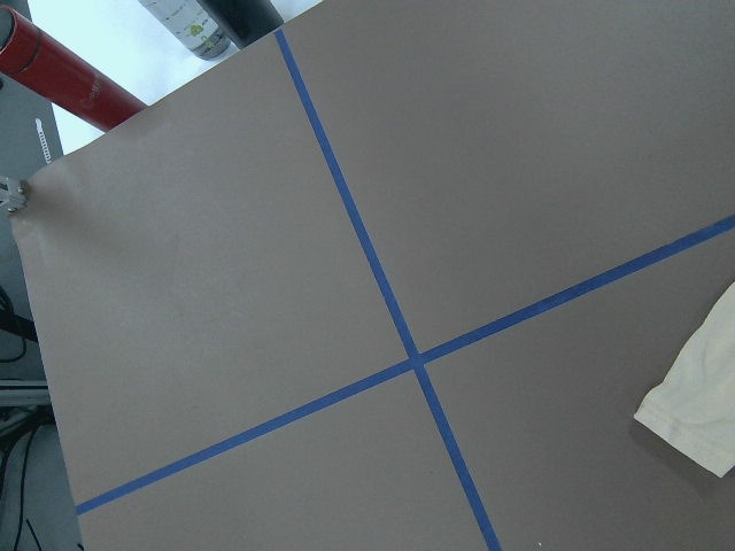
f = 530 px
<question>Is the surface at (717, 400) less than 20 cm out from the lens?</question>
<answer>No</answer>
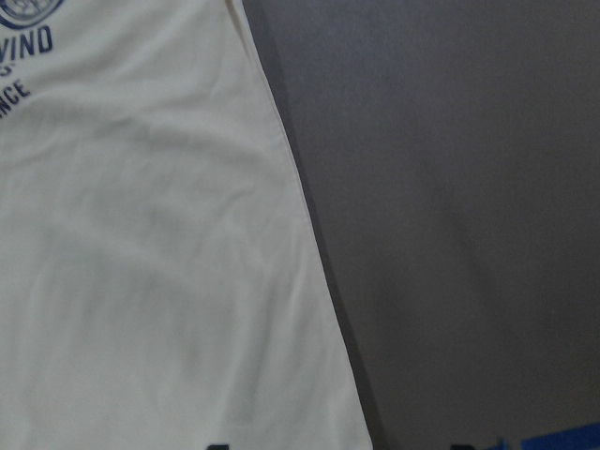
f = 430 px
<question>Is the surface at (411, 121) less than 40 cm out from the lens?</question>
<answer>Yes</answer>
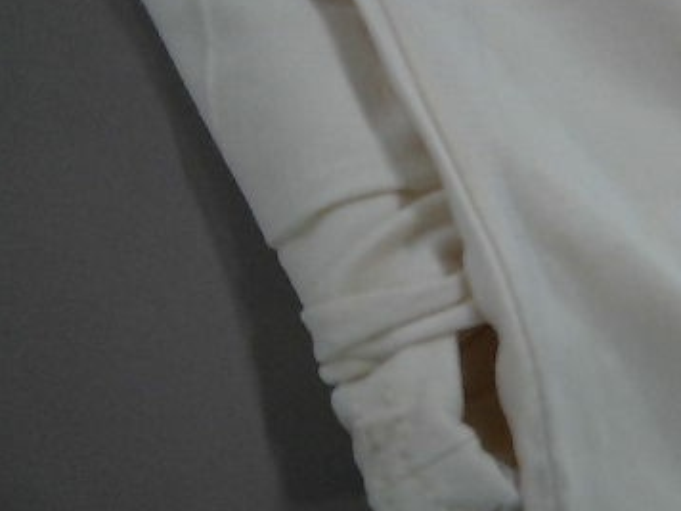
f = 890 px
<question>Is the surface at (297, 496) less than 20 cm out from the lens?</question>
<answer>Yes</answer>
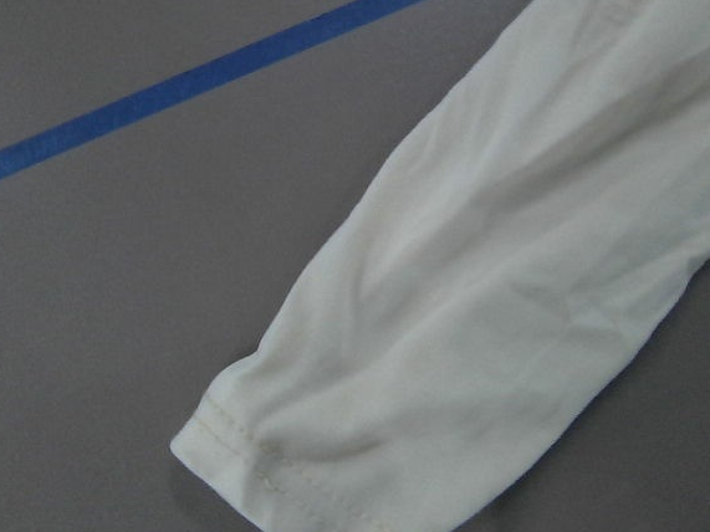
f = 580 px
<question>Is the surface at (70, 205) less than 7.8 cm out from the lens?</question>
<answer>No</answer>
